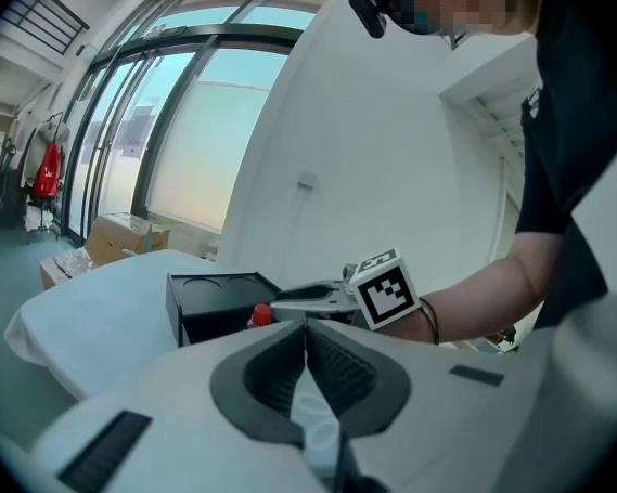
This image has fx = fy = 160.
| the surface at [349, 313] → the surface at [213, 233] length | 58.1 in |
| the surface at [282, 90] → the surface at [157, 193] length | 50.9 in |
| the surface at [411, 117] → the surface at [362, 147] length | 20.2 in |
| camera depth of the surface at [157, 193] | 42.3 in |
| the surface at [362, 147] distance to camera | 33.7 in |
